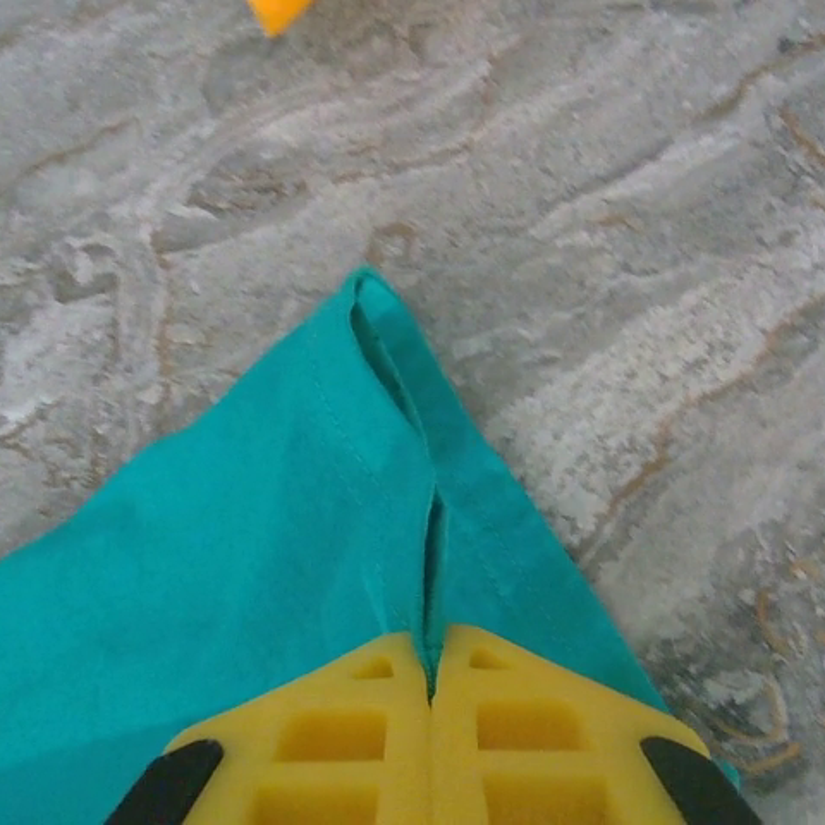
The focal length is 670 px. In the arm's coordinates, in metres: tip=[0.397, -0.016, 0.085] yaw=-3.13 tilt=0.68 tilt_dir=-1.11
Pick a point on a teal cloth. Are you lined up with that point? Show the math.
Teal cloth: at (336, 507)
Going straight down, the gripper lands at: (523, 608)
Offset right in the image ~ -0.046 m
Offset up in the image ~ 0.024 m
Image right, in the arm's axes = (cos(yaw), sin(yaw)) = (cos(-3.13), sin(-3.13)) = (-1.000, -0.012)
Image up, in the arm's axes = (-sin(yaw), cos(yaw)) = (0.012, -1.000)
Move = offset right * image right + offset up * image up = -0.046 * (-1.000, -0.012) + 0.024 * (0.012, -1.000) = (0.046, -0.023) m
Target = tip + move = (0.397, -0.016) + (0.046, -0.023) = (0.443, -0.039) m
Distance to move = sqrt(0.046**2 + (-0.023)**2) = 0.051 m
Lined up (within 0.02 m)? 0.051 >= 0.02, so no
